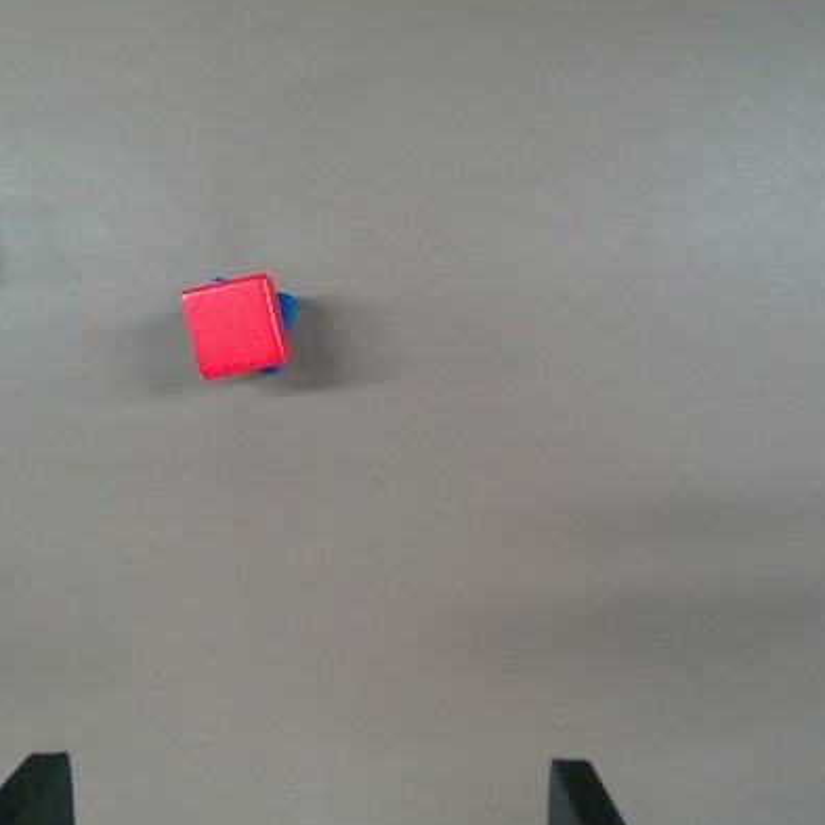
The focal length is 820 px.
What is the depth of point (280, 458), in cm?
55.9
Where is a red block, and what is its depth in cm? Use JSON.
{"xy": [236, 326], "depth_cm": 45.0}
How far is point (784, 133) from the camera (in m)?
0.52
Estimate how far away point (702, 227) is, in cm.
53.4
